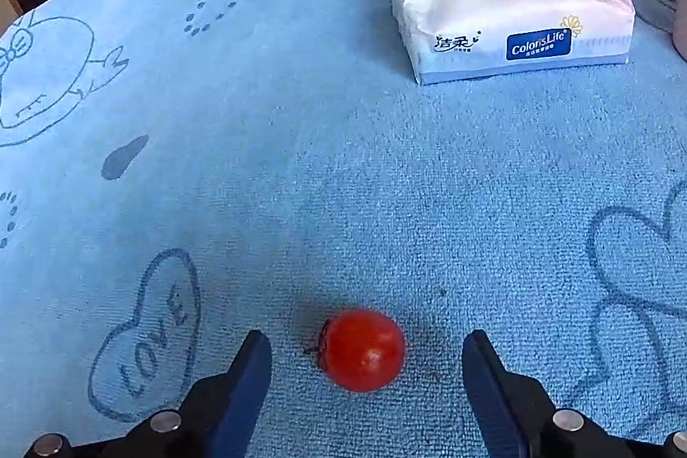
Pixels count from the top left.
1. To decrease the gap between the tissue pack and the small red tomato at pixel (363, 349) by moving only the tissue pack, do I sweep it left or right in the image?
Left
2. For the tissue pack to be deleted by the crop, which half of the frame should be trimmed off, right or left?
Right
